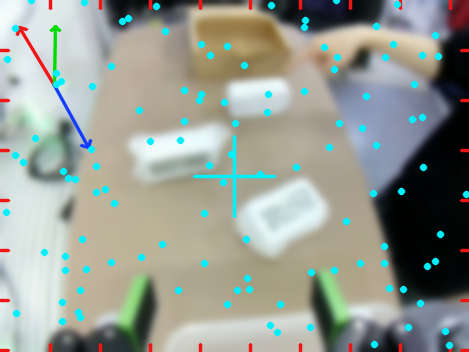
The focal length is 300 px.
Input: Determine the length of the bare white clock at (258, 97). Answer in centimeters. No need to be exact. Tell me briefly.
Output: My estimate is 14 centimetres.
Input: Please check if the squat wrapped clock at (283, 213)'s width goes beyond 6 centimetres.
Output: Yep
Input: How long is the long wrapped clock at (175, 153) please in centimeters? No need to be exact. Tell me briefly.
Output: It measures roughly 15 centimetres.
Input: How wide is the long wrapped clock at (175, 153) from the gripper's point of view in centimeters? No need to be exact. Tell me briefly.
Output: Roughly 9 centimetres.
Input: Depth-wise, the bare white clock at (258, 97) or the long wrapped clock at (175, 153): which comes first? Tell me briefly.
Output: The nearer one is the long wrapped clock.
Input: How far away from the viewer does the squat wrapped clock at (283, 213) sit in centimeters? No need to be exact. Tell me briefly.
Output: The camera is 47 centimetres from the squat wrapped clock at (283, 213).
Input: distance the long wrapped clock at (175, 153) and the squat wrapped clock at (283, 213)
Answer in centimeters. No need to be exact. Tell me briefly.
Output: Best guess: 21 centimetres.
